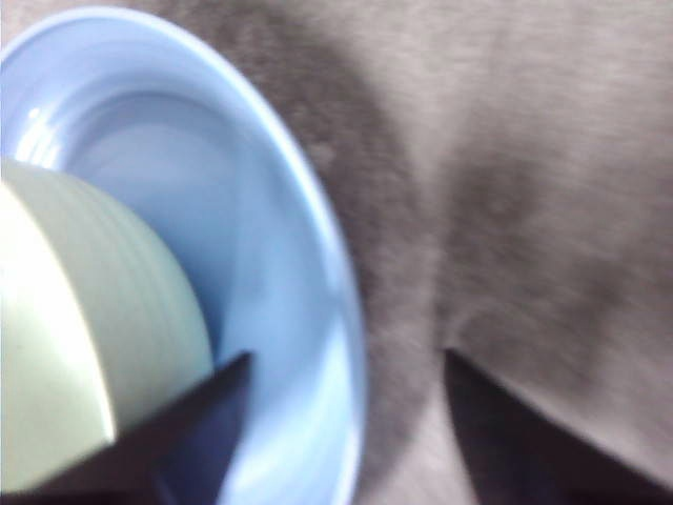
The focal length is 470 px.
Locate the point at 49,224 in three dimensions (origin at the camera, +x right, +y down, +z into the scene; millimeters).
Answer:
(-65, -6, 105)

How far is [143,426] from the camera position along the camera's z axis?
3.31 inches

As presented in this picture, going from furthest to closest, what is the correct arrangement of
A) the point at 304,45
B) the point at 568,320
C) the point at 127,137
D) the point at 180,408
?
1. the point at 127,137
2. the point at 304,45
3. the point at 568,320
4. the point at 180,408

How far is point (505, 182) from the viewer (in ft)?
0.380

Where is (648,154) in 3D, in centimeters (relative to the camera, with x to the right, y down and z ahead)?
(6.4, -2.1, 10.1)

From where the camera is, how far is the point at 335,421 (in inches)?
5.40

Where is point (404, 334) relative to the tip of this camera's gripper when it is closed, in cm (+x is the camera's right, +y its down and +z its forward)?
(1.6, -0.6, 1.2)

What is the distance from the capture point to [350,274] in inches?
5.09

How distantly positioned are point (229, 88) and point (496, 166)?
7.4 centimetres

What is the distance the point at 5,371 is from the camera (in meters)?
0.148

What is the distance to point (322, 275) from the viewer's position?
0.133 m

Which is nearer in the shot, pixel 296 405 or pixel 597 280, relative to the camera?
pixel 597 280

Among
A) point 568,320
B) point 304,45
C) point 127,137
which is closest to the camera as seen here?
point 568,320

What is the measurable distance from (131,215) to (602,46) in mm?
128

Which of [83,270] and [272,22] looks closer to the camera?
[83,270]

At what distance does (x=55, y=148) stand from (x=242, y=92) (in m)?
0.096

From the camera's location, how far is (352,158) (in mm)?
134

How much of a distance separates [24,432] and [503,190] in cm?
15.6

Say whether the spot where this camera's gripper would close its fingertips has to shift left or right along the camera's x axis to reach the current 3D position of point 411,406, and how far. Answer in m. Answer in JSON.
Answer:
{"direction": "right", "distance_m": 0.018}

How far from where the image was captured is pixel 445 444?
134mm

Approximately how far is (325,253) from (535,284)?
0.053 metres

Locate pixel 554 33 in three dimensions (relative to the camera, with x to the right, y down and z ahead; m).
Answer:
(0.047, -0.048, 0.106)

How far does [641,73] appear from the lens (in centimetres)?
9.9

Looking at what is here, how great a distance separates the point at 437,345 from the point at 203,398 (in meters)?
0.065

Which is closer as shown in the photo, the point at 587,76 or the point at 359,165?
the point at 587,76

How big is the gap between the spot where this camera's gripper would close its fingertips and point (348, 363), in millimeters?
9

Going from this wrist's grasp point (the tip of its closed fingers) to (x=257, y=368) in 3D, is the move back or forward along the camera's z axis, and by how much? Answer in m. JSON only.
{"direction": "forward", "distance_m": 0.028}
